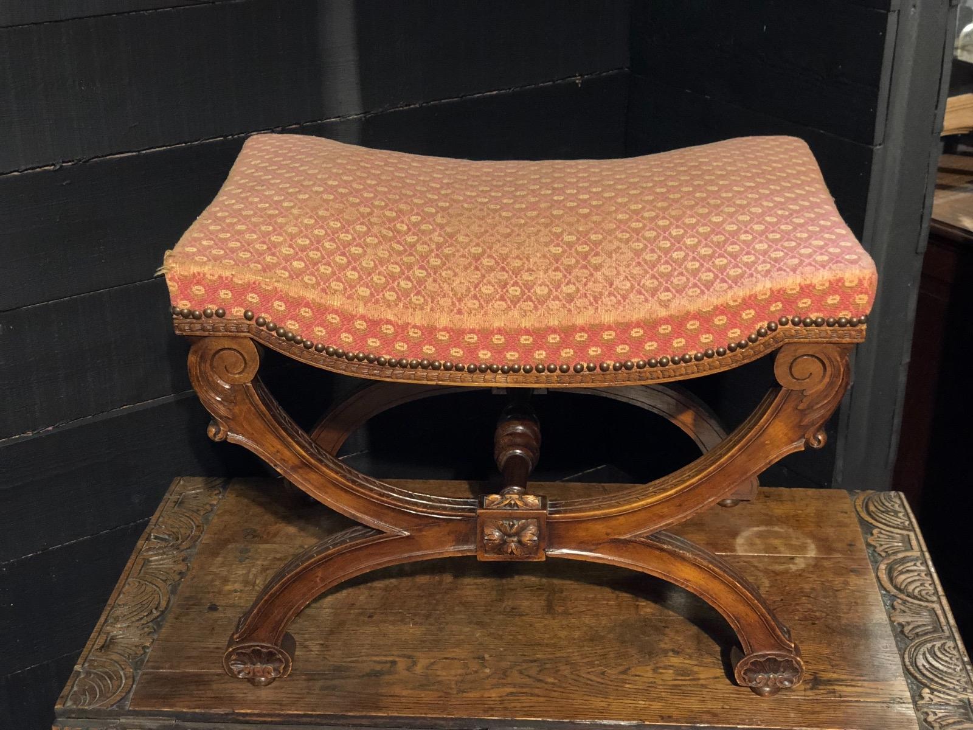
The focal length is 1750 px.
What would a ruler say the carved palmette foot at 768,671 is, lengthwise (centimeters)? Roughly is fine. It's 6 cm long.
what is distance between the curule stool at 517,334 and the square carved block at 512,528
(Unit: centimeters) Roughly is fine. Roughly 20 cm.
Width of the square carved block at 512,528 please. (Unit: centimeters) Roughly is fine. Probably around 6 cm.
What's the real length of the curule stool at 517,334, longest dimension (centimeters)? Roughly is fine. I'd say 58 cm.
